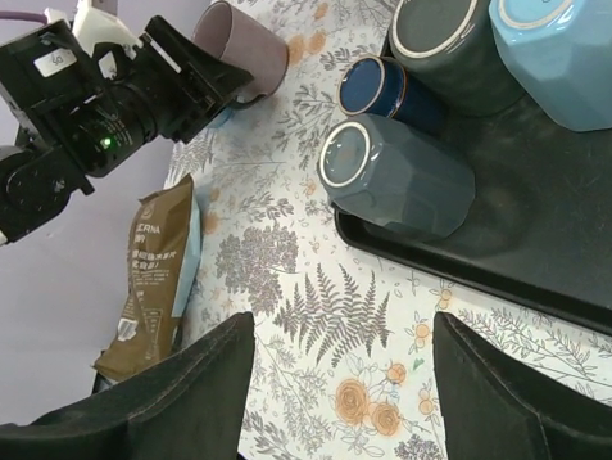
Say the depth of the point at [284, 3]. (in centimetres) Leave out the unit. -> 65.6
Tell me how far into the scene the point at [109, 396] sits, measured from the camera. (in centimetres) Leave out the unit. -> 8.7
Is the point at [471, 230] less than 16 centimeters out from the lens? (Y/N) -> N
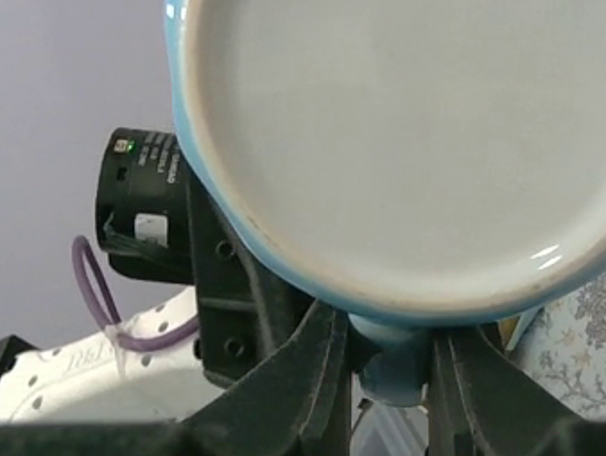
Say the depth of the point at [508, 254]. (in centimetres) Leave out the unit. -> 10.0
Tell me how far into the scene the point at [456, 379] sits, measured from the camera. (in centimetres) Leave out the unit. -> 9.1
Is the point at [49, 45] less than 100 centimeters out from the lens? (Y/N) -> Y
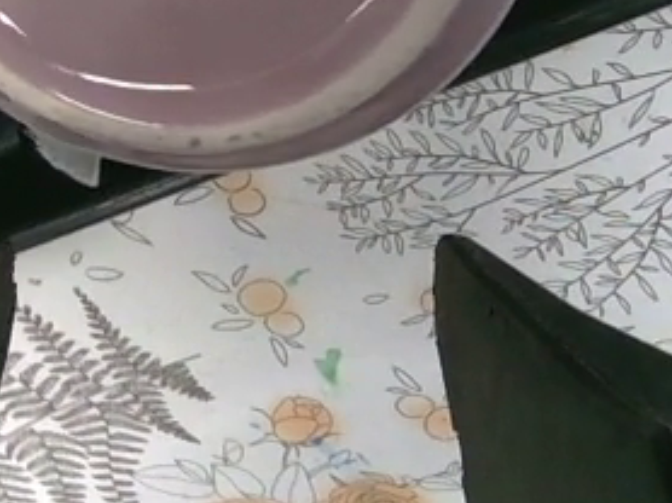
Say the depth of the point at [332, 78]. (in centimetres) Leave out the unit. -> 10.3
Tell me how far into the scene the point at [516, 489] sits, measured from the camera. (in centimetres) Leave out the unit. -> 11.5
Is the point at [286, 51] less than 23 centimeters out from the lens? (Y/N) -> Y
